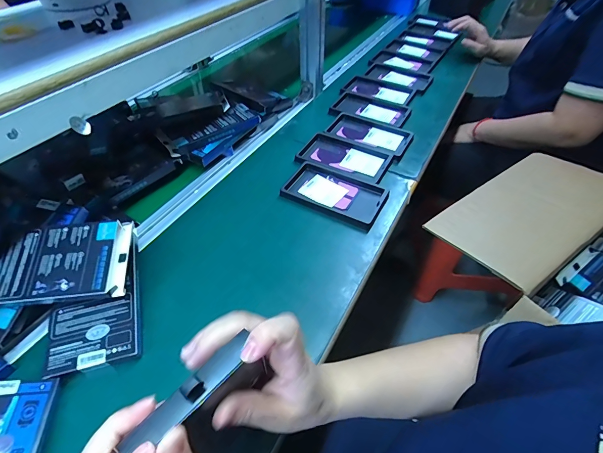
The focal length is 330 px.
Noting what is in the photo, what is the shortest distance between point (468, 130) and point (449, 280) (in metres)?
0.486

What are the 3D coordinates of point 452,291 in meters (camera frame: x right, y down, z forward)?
(0.513, 0.221, 1.144)

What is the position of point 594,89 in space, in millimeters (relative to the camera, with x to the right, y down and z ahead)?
(515, -242, 596)

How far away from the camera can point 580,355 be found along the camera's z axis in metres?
0.227

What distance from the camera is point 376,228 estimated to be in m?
0.508

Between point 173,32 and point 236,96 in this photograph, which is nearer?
point 173,32

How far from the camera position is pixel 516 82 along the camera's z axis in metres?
0.777

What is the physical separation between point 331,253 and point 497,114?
705 millimetres

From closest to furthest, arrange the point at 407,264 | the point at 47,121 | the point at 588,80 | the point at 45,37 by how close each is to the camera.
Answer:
1. the point at 47,121
2. the point at 45,37
3. the point at 588,80
4. the point at 407,264

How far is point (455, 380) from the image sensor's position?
1.057 ft

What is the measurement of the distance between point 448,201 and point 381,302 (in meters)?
0.434

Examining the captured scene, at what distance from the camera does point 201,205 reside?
552mm

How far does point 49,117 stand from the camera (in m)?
0.347

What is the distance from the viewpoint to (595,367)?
0.695 feet

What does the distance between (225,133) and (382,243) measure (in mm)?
340

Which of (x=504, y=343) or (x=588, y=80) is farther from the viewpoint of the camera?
(x=588, y=80)

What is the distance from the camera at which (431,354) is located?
13.86 inches

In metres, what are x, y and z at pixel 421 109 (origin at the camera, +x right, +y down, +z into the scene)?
(0.265, -0.258, 0.743)

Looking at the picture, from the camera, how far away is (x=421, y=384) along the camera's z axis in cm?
32.2

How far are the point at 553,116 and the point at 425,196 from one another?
1.268ft

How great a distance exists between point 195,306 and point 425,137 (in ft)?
1.750

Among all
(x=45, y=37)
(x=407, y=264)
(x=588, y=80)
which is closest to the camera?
(x=45, y=37)

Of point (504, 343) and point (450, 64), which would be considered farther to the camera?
point (450, 64)
